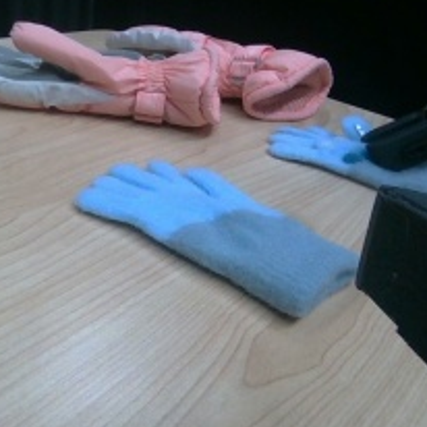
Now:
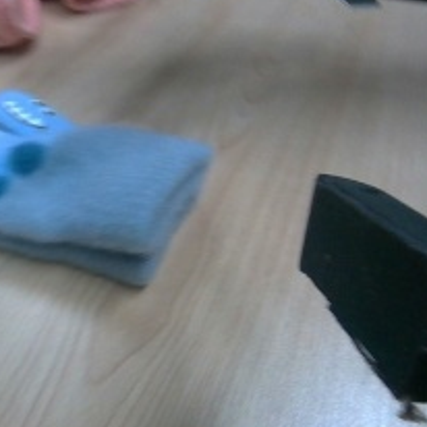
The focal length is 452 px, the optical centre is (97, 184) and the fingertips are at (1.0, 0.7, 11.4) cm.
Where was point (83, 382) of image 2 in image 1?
[240, 382]
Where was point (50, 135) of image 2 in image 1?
[236, 205]
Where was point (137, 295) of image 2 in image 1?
[293, 335]
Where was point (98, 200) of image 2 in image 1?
[264, 262]
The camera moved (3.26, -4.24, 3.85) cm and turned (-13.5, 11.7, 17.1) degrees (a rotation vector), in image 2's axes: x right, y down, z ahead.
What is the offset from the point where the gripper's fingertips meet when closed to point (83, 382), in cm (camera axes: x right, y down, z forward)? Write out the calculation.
Same point in image 1: (240, 382)
Lens distortion: small
With the camera's turn undone = (240, 382) rotated by (13.5, -11.7, -17.1) degrees = (170, 228)
Disparity in y = 228 - 382 = -154 px
Pixels from centre = 228 - 184 = 44 px
Depth = (focal length · move down - pixels from centre · move ahead) / disparity = (452 · (-4.24) - 44 · 3.85) / (-154) = (-1916.48 - 169.4) / (-154) = -2085.88 / (-154) = 13.5 cm
Right of the camera = (x - centre x) · depth / focal length = (83 - 97) · 13.5 / 452 = -0.4 cm
Down from the camera = (y - centre y) · depth / focal length = (382 - 184) · 13.5 / 452 = 5.9 cm
Offset = (right, down, depth) - fingertips = (-0.4, 5.9, 13.5) - (1.0, 0.7, 11.4) = (-1.4, 5.2, 2.1) cm
Between the fingers? no
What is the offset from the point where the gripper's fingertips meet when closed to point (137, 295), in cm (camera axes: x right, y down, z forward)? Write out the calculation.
Same point in image 1: (293, 335)
Lens distortion: small
With the camera's turn undone = (293, 335) rotated by (13.5, -11.7, -17.1) degrees = (204, 174)
Disparity in y = 174 - 295 = -121 px
Pixels from centre = 174 - 184 = -10 px
Depth = (focal length · move down - pixels from centre · move ahead) / disparity = (452 · (-4.24) - (-10) · 3.85) / (-121) = (-1916.48 - (-38.5)) / (-121) = -1877.98 / (-121) = 15.5 cm
Right of the camera = (x - centre x) · depth / focal length = (137 - 97) · 15.5 / 452 = 1.4 cm
Down from the camera = (y - centre y) · depth / focal length = (295 - 184) · 15.5 / 452 = 3.8 cm
Offset = (right, down, depth) - fingertips = (1.4, 3.8, 15.5) - (1.0, 0.7, 11.4) = (0.4, 3.1, 4.1) cm
Between the fingers? no
